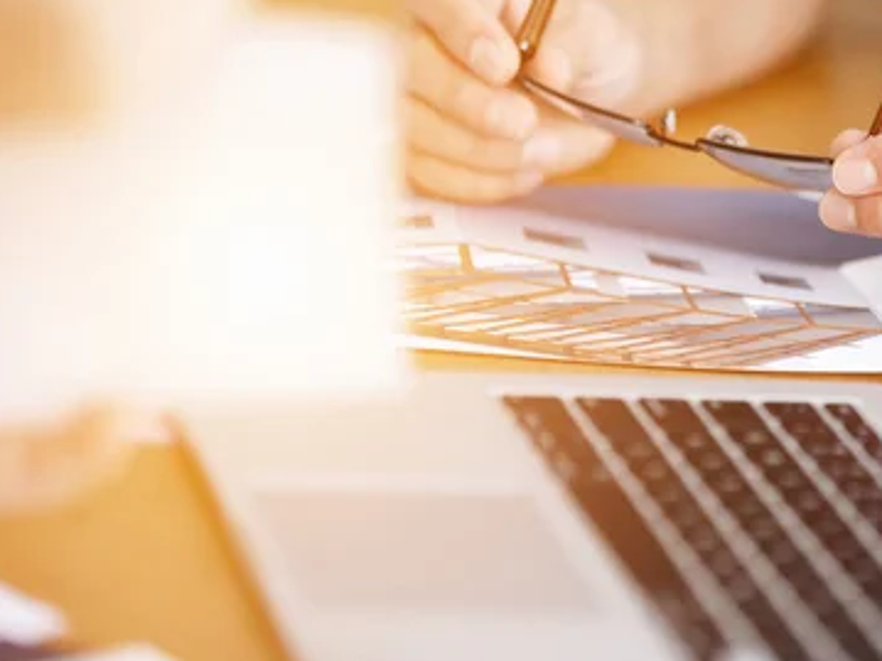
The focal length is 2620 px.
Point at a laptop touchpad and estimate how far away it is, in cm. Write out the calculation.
Position in the image: (421, 551)
Opposite edges: (261, 527), (588, 588)
Apparent span = sqrt((588 - 261)^2 + (588 - 527)^2) = 333 px
Physical span: about 9.1 cm
Depth = focal length * physical span / apparent span = 2620 * 9.1 / 333 = 71.6 cm
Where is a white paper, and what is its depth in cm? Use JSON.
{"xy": [662, 281], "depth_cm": 91.0}
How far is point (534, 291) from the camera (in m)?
0.89
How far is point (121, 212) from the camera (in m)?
0.85
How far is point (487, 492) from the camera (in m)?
0.75
